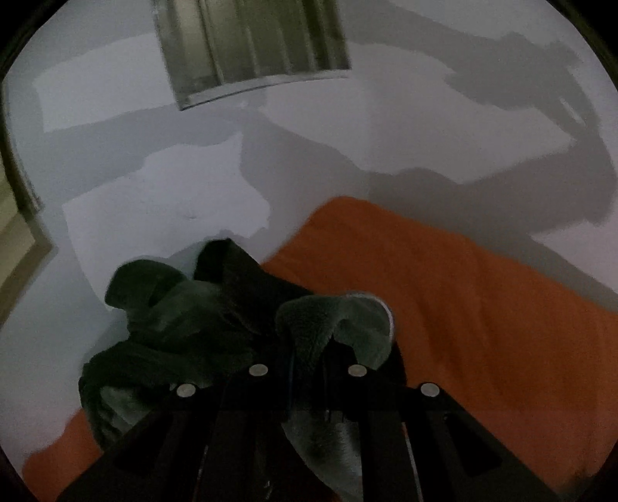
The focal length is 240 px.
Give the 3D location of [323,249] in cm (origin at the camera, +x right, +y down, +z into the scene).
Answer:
(3.9, -2.8, 60.4)

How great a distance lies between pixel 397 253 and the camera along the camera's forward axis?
0.543 m

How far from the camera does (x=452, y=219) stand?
74.4 cm

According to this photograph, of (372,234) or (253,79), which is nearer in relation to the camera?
(253,79)

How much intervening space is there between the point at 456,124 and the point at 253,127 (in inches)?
23.29

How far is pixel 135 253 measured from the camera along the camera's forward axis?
411mm

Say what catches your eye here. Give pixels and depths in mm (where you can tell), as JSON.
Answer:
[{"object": "dark green fleece garment", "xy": [328, 324]}, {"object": "window", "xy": [251, 46]}, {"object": "orange bed cover", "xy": [482, 309], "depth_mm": 383}, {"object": "white wall", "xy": [347, 155], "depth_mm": 716}]

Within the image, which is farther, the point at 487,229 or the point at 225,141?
the point at 487,229

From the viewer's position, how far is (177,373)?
262mm

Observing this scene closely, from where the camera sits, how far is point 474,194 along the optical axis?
24.49 inches

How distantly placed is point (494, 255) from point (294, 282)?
509 millimetres

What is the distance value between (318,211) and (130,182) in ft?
1.726

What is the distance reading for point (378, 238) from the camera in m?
0.587

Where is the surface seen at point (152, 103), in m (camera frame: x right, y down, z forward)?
(-0.303, -0.306, 0.312)

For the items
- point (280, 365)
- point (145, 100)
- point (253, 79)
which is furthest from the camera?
point (253, 79)

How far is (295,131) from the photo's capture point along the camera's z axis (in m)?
0.564

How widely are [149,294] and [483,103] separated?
0.946 meters

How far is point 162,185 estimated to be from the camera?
0.407 m
